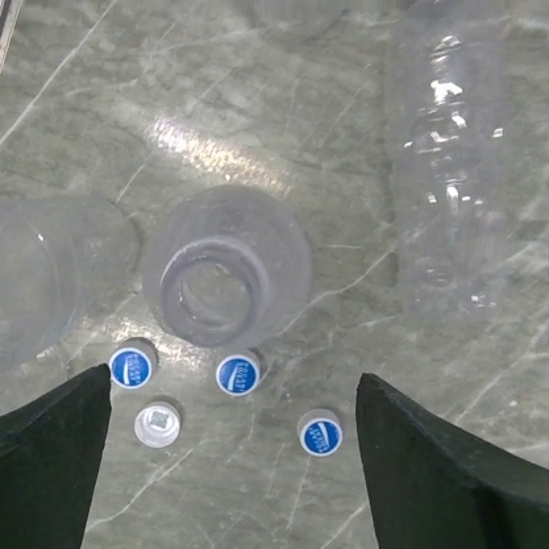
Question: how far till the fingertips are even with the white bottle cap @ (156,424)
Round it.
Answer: around 9 centimetres

